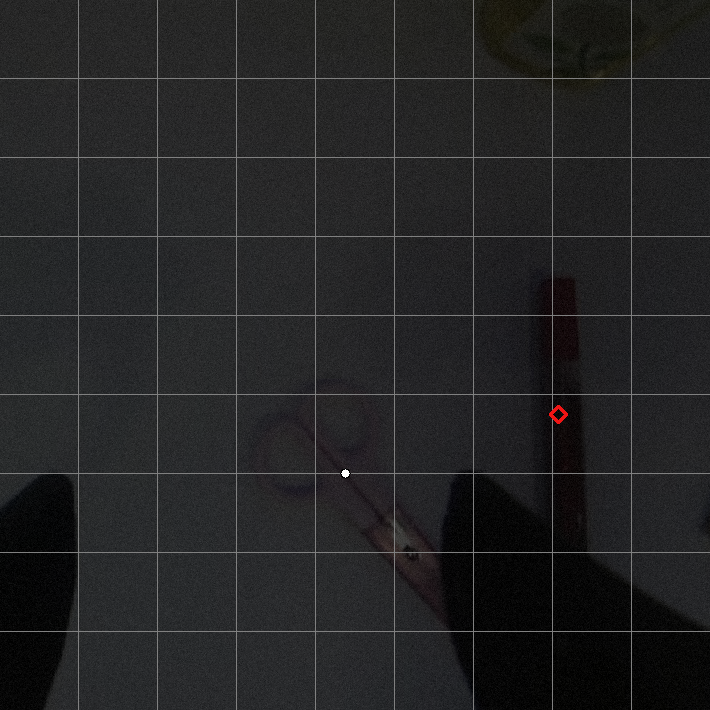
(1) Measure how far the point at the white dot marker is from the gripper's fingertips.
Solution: 6.4 in
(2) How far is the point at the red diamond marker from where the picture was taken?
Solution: 11.0 in
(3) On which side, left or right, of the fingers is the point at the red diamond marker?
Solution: right
